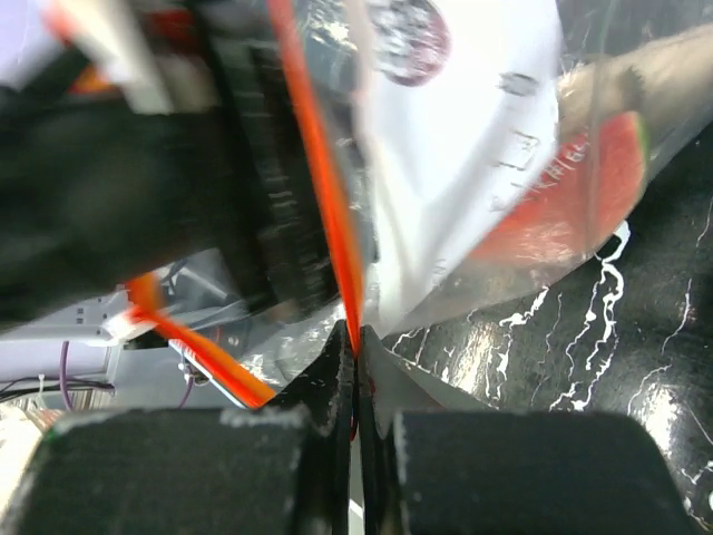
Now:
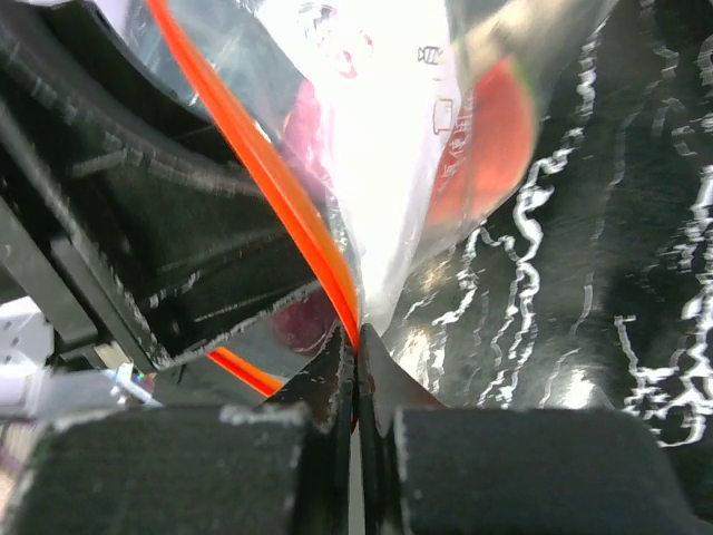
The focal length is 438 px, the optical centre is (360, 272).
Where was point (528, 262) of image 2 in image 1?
[612, 263]
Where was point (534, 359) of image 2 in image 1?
[613, 372]
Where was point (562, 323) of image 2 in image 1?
[650, 335]
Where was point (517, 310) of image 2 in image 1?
[595, 316]
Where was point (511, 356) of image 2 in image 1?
[588, 367]
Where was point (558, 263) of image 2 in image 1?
[650, 266]
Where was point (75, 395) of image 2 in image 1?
[147, 367]
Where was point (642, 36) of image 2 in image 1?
out of view
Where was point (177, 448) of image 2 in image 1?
on the gripper
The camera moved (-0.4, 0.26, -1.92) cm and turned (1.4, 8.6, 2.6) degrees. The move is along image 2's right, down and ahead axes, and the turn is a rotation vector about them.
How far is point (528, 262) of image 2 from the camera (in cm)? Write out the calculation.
In image 1: (612, 263)
Lens distortion: small
Without the rotation = (612, 263) rotated by (-1.4, -8.6, -2.6) degrees = (530, 265)
Parallax in y = 265 - 262 = 3 px, too small to triangulate
Depth ≈ 36.8 cm
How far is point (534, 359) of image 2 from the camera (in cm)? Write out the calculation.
In image 1: (613, 372)
Lens distortion: small
Without the rotation = (613, 372) rotated by (-1.4, -8.6, -2.6) degrees = (537, 366)
Parallax in y = 366 - 359 = 7 px, too small to triangulate
Depth ≈ 36.1 cm
